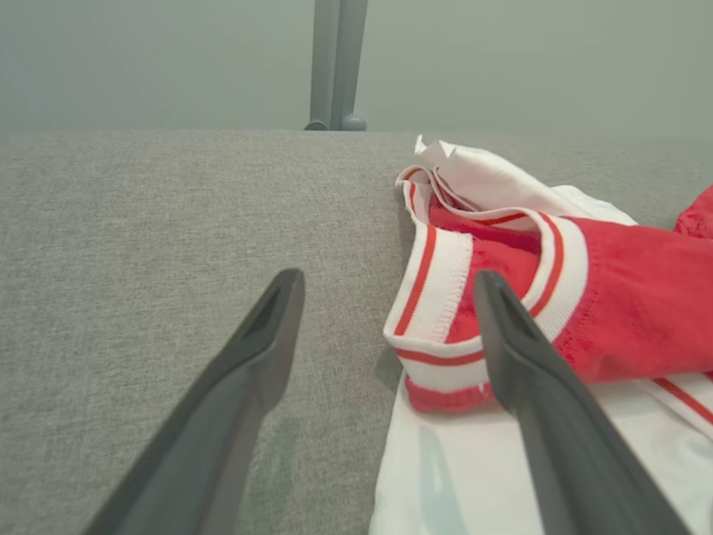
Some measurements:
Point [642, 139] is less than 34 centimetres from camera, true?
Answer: no
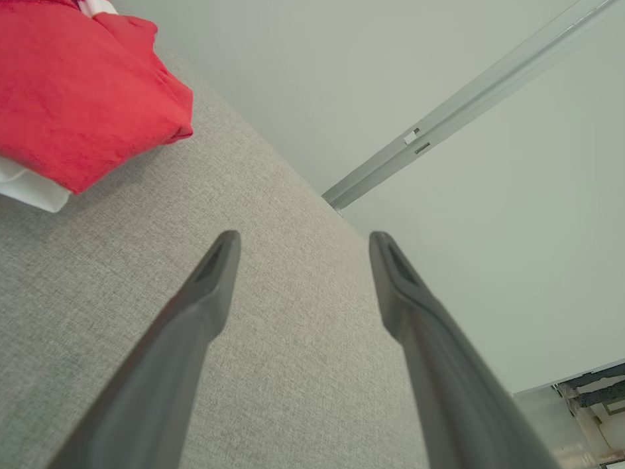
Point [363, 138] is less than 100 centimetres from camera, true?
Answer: yes
